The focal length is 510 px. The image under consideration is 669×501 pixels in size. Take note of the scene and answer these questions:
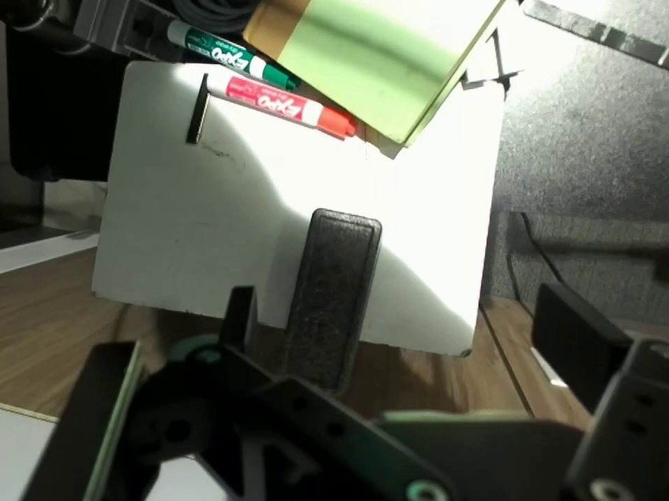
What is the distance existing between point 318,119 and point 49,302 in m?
0.66

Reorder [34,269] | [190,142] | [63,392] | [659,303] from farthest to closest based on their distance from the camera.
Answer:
1. [659,303]
2. [34,269]
3. [63,392]
4. [190,142]

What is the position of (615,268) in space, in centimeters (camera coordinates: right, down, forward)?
(63.5, 4.0, 119.6)

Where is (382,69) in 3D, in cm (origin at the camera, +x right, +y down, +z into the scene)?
(3.2, -12.0, 34.2)

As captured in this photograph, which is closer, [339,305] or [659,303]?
[339,305]

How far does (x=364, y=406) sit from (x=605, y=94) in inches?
16.63

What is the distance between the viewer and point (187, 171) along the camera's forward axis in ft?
1.33

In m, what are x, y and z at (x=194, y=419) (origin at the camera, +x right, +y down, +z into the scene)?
(-0.032, 0.038, 0.114)

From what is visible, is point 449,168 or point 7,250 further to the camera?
point 7,250

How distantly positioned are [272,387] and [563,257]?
1.24 meters

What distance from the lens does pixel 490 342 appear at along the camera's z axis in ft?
3.02

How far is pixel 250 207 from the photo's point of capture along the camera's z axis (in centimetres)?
39.3

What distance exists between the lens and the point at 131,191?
41.3 cm

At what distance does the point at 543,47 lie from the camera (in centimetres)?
38.9

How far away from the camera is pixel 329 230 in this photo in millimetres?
353

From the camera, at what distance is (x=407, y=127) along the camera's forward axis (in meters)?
0.34

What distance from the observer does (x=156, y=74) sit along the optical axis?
1.358 feet

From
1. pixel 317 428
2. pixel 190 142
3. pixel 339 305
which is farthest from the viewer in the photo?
pixel 190 142

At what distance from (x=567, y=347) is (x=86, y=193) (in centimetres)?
151.3

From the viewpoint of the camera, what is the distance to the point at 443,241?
1.206 ft

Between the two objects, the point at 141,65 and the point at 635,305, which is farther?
the point at 635,305

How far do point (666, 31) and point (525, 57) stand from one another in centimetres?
11.5

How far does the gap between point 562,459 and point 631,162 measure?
37.1 cm
